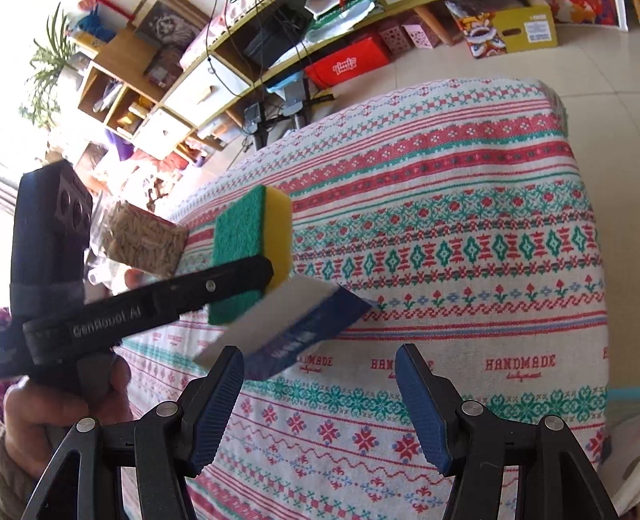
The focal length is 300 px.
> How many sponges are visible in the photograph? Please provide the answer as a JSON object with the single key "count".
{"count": 1}
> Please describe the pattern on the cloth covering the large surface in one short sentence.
The cloth bears horizontal bands of red, green and blue geometric and floral motifs on a pale background.
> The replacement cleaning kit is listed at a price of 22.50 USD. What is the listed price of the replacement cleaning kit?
22.50 USD
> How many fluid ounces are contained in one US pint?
16 US fluid ounces
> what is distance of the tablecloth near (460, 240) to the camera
0.161 m
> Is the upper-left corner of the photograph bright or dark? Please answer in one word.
Bright
